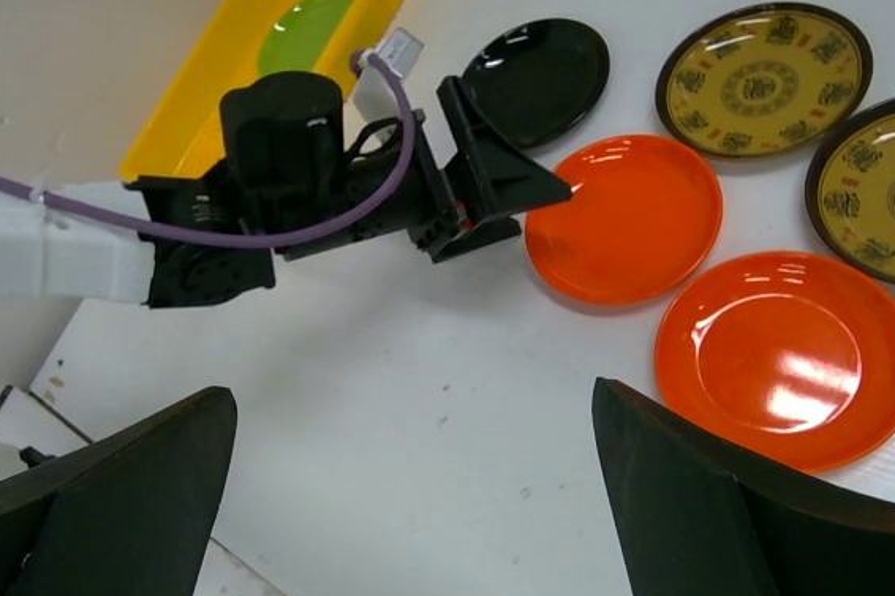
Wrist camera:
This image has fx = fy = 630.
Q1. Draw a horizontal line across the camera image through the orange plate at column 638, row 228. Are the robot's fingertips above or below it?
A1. below

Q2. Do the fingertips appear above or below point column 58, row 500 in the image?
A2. above

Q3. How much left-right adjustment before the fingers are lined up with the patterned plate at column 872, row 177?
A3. right 30.7 cm

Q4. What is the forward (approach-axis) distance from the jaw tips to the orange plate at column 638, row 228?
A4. ~28.1 cm

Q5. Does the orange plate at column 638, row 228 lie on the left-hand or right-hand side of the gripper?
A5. right

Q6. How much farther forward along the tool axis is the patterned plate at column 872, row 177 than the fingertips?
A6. ~26.3 cm

